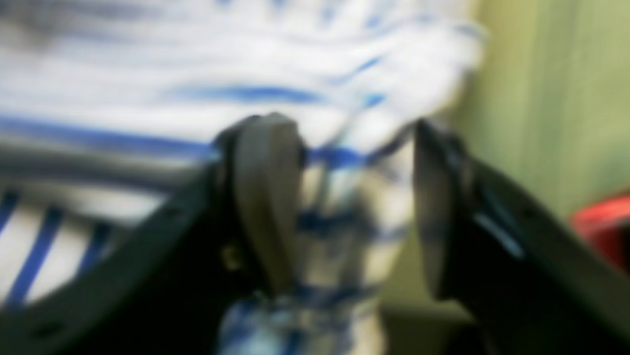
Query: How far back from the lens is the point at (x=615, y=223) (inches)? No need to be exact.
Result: About 6 in.
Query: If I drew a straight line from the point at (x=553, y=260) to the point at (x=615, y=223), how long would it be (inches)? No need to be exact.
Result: About 5 in.
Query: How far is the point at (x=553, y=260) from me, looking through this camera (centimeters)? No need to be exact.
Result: About 6 cm.
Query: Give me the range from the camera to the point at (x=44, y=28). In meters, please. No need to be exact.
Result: About 0.15 m.
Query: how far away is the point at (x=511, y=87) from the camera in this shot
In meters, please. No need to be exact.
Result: About 0.17 m.
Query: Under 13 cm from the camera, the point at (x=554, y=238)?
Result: Yes.
